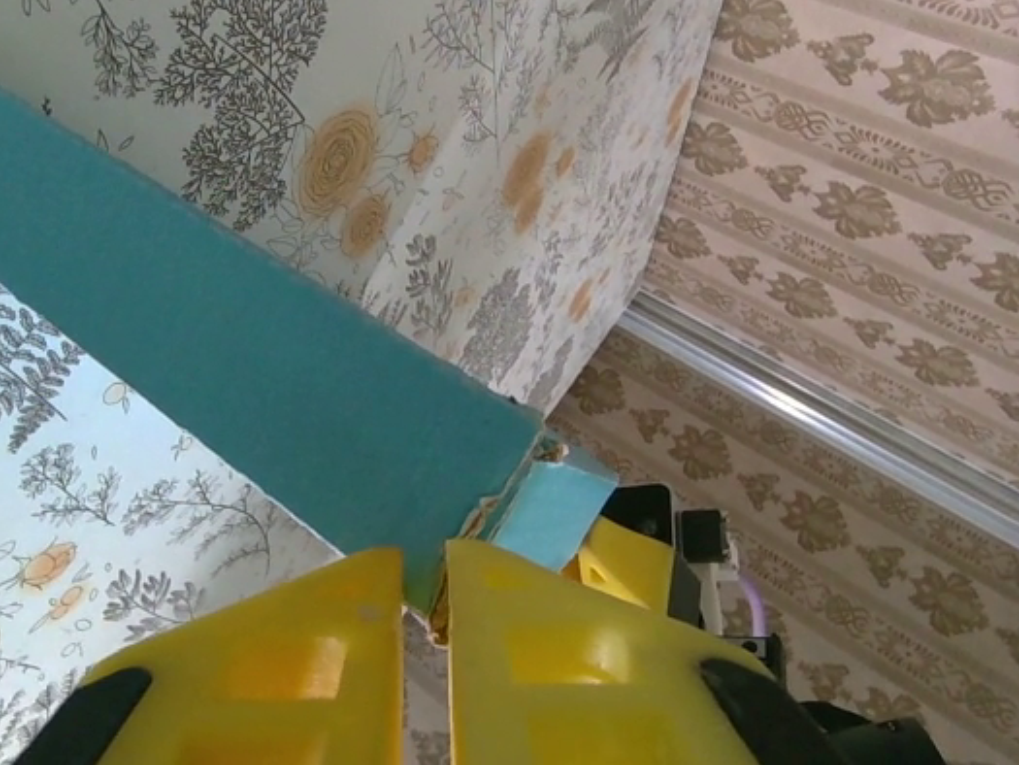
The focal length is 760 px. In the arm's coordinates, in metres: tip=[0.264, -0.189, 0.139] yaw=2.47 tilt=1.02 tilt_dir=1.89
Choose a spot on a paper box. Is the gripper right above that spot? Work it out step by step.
Paper box: at (212, 342)
Going straight down, the gripper lands at: (239, 444)
Offset right in the image ≈ 0.007 m, after correcting for the viewing angle (in raw pixels, the point is left of the landing spot)
Offset up in the image ≈ 0.007 m
Image right, in the arm's axes = (cos(yaw), sin(yaw)) = (cos(2.47), sin(2.47)) = (-0.783, 0.622)
Image up, in the arm's axes = (-sin(yaw), cos(yaw)) = (-0.622, -0.783)
Move = offset right * image right + offset up * image up = 0.007 * (-0.783, 0.622) + 0.007 * (-0.622, -0.783) = (-0.010, -0.001) m
New position = tip + move = (0.264, -0.189) + (-0.010, -0.001) = (0.254, -0.190) m
Length of the move = sqrt((-0.010)^2 + (-0.001)^2) = 0.010 m
Lined up (within 0.02 m)? 0.010 < 0.02, so yes
